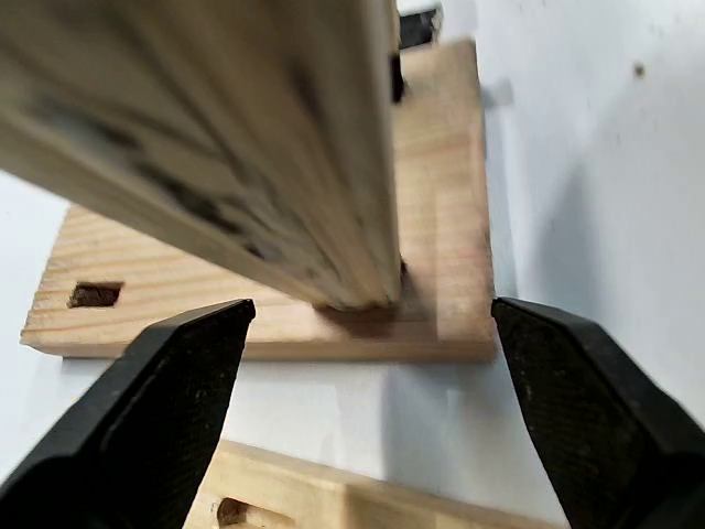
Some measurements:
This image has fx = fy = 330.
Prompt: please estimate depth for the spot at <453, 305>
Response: About 11.3 cm.

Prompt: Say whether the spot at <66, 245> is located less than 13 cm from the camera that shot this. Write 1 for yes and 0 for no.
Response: 0

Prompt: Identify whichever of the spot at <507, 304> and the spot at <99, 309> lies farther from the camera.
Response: The spot at <99, 309> lies farther out.

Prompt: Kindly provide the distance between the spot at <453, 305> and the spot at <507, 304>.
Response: ~2.5 cm

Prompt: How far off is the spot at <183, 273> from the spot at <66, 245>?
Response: It comes to 8.9 cm.

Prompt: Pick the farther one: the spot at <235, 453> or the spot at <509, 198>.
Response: I think the spot at <509, 198>.

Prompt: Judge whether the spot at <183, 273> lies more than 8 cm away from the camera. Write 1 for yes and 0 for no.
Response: 1

